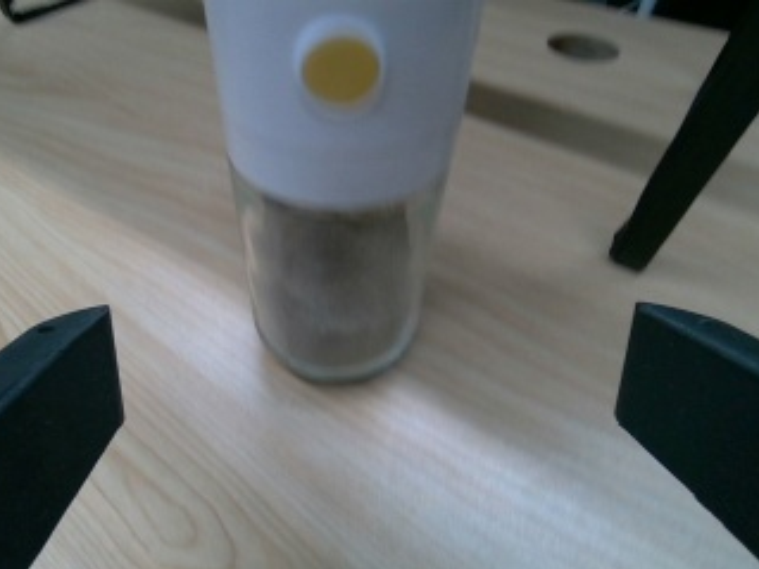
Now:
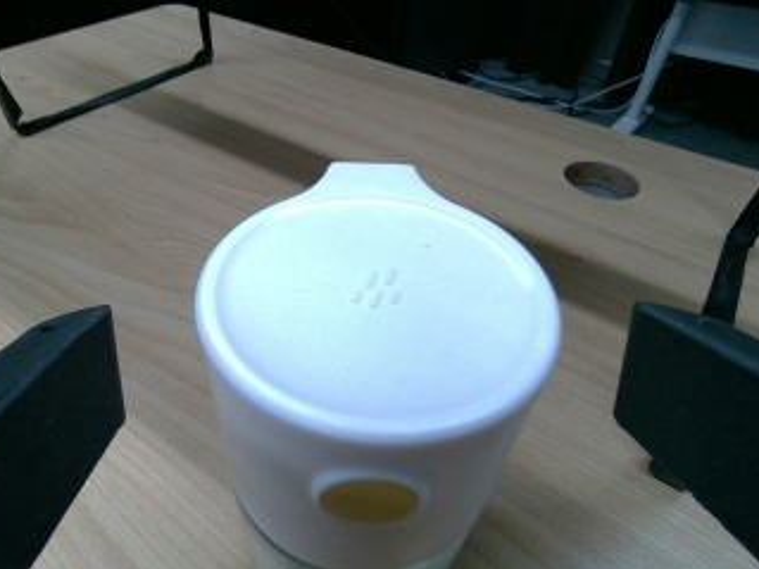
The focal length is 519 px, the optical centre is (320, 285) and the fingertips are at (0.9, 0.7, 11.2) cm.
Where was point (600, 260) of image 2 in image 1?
[576, 111]
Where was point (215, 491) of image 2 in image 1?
[218, 282]
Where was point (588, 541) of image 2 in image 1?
[549, 307]
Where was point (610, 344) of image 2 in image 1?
[579, 170]
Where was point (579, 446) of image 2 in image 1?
[545, 243]
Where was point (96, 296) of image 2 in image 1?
[103, 148]
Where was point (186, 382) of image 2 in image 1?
[189, 206]
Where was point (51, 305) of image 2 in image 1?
[60, 156]
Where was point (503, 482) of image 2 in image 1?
[468, 262]
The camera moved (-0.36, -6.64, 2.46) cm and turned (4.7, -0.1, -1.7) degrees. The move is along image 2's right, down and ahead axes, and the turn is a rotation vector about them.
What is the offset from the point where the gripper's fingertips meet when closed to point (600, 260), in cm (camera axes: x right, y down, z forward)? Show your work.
Match in image 1: (576, 111)
Lens distortion: small
With the camera's turn undone = (576, 111) rotated by (-4.7, 0.1, 1.7) degrees = (576, 164)
Shift in y = 164 - 260 = -96 px
Pixels from centre = 164 - 285 = -121 px
Depth = (focal length · move down - pixels from centre · move ahead) / shift = (519 · (-6.64) - (-121) · 2.46) / (-96) = (-3446.16 - (-297.66)) / (-96) = -3148.5 / (-96) = 32.8 cm
Right of the camera ≈ 17.9 cm
Down from the camera ≈ -1.6 cm
From the fingertips = (right, down, depth) - fingertips = (17.9, -1.6, 32.8) - (0.9, 0.7, 11.2) = (17.0, -2.3, 21.6) cm
Would closing now pinch that exact spot? no
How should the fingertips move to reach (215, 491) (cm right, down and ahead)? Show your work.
Match in image 1: (218, 282)
Lens distortion: small
With the camera's turn undone = (218, 282) rotated by (-4.7, 0.1, 1.7) degrees = (218, 322)
Shift in y = 322 - 491 = -169 px
Pixels from centre = 322 - 285 = 37 px
Depth = (focal length · move down - pixels from centre · move ahead) / shift = (519 · (-6.64) - 37 · 2.46) / (-169) = (-3446.16 - 91.02) / (-169) = -3537.18 / (-169) = 20.9 cm
Right of the camera = (x - centre x) · depth / focal length = (215 - 320) · 20.9 / 519 = -4.2 cm
Down from the camera = (y - centre y) · depth / focal length = (491 - 285) · 20.9 / 519 = 8.3 cm
From the fingertips = (right, down, depth) - fingertips = (-4.2, 8.3, 20.9) - (0.9, 0.7, 11.2) = (-5.1, 7.6, 9.7) cm
Would closing now pinch that exact spot? no
